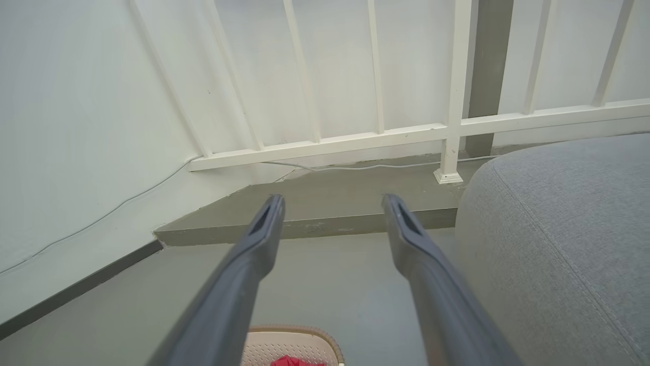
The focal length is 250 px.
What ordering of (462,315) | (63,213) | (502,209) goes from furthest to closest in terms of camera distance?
(63,213) > (502,209) > (462,315)

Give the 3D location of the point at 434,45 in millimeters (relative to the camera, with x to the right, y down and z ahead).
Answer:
(364, -453, 814)

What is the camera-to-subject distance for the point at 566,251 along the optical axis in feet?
0.797

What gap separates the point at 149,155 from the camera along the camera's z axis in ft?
2.545

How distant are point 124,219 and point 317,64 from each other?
832 mm

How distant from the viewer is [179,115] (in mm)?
793

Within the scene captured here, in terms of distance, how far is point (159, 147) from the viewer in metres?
0.787

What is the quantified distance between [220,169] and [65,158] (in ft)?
1.409

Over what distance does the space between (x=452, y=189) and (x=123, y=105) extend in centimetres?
99.7

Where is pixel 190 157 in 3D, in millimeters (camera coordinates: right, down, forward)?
(-466, -85, 856)

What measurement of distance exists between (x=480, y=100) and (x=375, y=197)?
1.710 feet

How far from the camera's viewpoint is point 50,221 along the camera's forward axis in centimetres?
67.3

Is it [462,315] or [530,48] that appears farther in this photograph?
[530,48]

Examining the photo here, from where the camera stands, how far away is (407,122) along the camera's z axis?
37.67 inches

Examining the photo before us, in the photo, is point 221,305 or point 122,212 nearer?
point 221,305

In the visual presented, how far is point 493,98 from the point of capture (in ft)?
2.731

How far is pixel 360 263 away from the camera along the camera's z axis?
67.5cm

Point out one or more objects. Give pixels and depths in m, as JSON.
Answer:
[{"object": "white railing", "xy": [457, 127], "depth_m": 0.696}]
